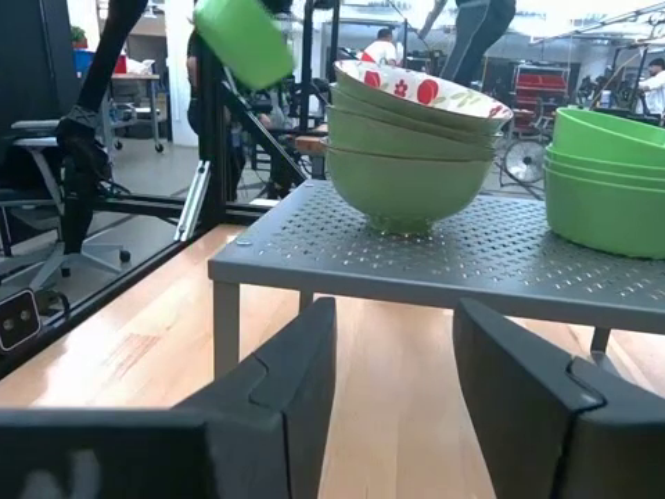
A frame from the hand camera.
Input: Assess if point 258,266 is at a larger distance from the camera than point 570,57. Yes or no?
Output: No.
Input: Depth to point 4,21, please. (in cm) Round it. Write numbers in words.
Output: One hundred eighty-nine centimetres.
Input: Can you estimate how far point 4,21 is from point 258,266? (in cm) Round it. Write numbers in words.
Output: Two hundred thirty-one centimetres.
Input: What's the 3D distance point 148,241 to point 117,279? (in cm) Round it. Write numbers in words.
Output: Twenty-two centimetres.
